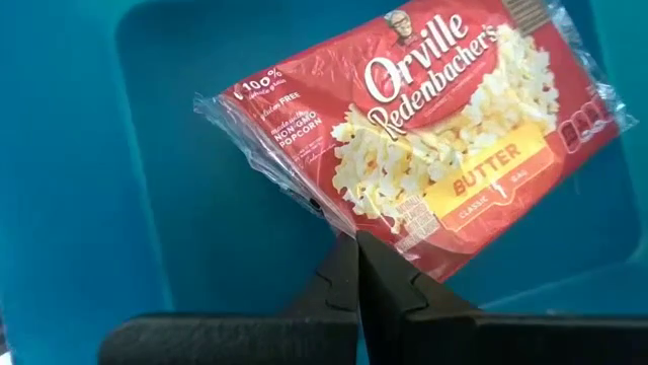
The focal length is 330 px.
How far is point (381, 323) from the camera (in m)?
0.07
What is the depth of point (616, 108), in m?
0.15
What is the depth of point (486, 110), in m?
0.14
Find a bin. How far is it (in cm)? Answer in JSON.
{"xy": [147, 228], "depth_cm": 12.7}
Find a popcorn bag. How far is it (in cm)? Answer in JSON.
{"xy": [423, 122], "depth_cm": 13.0}
